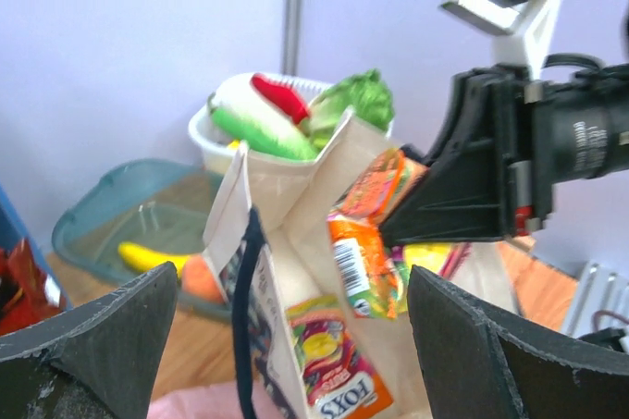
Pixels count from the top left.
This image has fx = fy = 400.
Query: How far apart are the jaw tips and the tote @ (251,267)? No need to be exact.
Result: 16cm
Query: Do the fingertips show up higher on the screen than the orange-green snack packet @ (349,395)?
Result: yes
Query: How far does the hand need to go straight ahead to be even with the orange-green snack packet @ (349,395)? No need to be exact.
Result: 6cm
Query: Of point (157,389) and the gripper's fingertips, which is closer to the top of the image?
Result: the gripper's fingertips
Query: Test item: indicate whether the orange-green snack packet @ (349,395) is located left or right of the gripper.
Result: right
